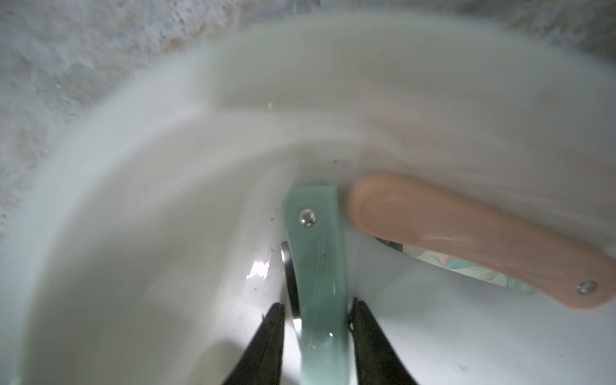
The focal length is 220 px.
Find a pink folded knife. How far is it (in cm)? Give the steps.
Location: (467, 233)
Edges: (475, 262), (494, 208)
Size in pixels = √((494 − 475)² + (262 − 208)²) = 57 px
Actual size ≈ 2.0 cm
Distance from the camera = focal length × actual size / size in pixels = 220 × 2.0 / 57 = 7.7 cm
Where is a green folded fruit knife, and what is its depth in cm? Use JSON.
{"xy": [317, 253], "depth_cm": 8.0}
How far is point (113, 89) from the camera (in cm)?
8.0
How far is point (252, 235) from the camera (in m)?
0.09
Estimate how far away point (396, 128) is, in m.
0.08
